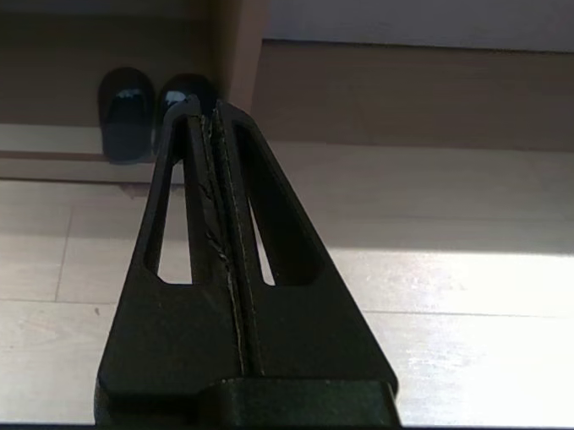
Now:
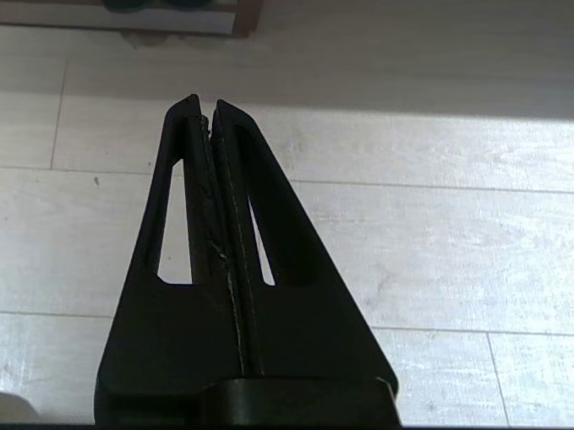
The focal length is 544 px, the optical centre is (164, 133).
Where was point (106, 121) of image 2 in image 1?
[106, 258]
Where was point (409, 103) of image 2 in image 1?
[376, 240]
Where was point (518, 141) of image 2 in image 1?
[478, 270]
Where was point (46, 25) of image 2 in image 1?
[55, 180]
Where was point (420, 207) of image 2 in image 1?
[397, 331]
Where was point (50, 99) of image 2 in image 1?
[56, 240]
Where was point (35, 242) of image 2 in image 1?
[38, 369]
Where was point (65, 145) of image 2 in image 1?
[69, 280]
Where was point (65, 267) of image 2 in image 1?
[65, 392]
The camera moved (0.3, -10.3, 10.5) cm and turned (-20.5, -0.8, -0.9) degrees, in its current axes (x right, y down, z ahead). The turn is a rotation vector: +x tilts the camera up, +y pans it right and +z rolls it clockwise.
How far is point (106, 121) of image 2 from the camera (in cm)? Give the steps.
Match in image 1: (106, 258)
Lens distortion: small
With the camera's turn undone = (106, 258) rotated by (20.5, 0.8, 0.9) degrees = (114, 60)
Parallax in y = 60 - 121 = -61 px
Pixels from centre = 60 - 133 = -73 px
Depth = (focal length · move down - pixels from centre · move ahead) / parallax = (544 · (-10.3) - (-73) · 10.5) / (-61) = (-5603.2 - (-766.5)) / (-61) = -4836.7 / (-61) = 79.3 cm
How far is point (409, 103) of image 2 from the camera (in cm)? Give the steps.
Match in image 1: (376, 240)
Lens distortion: small
With the camera's turn undone = (376, 240) rotated by (20.5, 0.8, 0.9) degrees = (383, 47)
Parallax in y = 47 - 103 = -56 px
Pixels from centre = 47 - 133 = -86 px
Depth = (focal length · move down - pixels from centre · move ahead) / parallax = (544 · (-10.3) - (-86) · 10.5) / (-56) = (-5603.2 - (-903)) / (-56) = -4700.2 / (-56) = 83.9 cm
